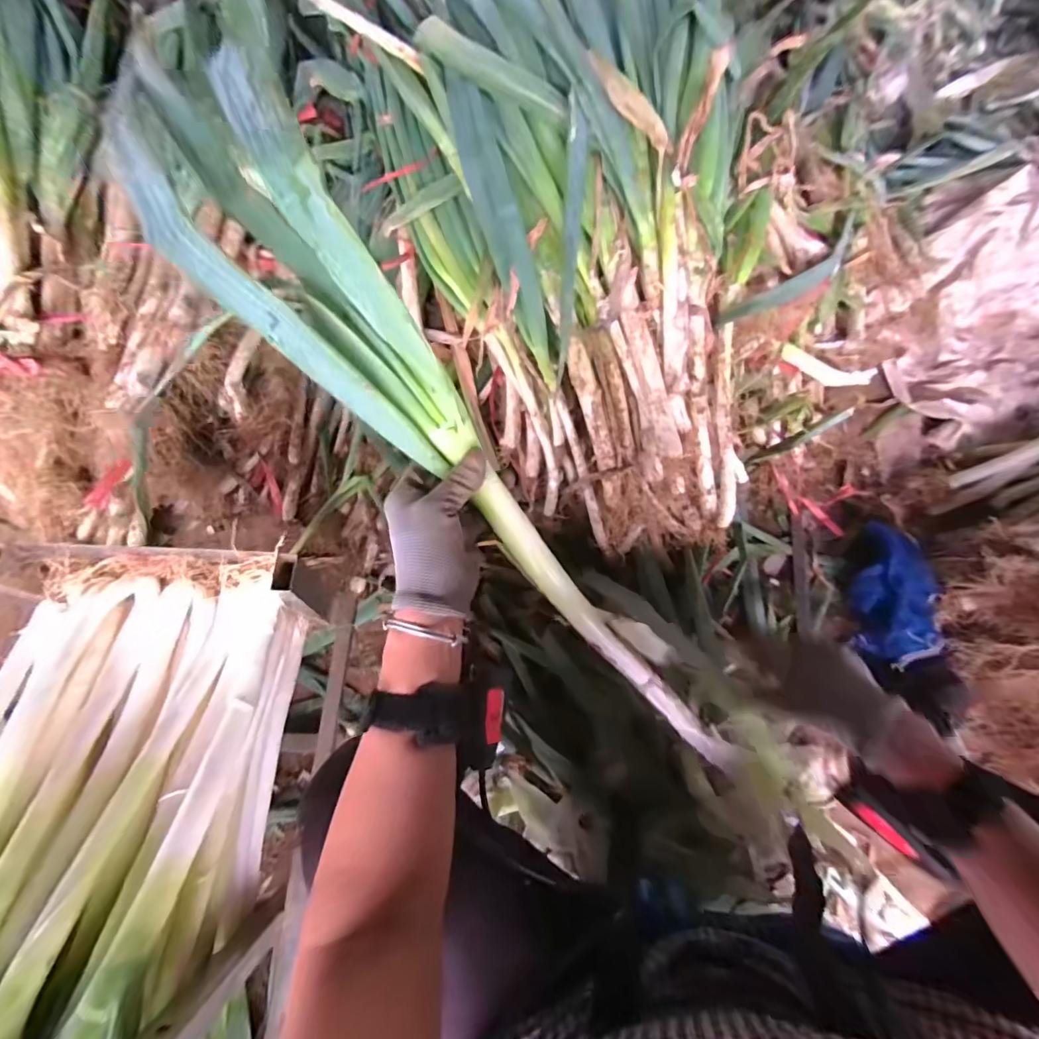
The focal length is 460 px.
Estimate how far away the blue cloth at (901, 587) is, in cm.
74.9
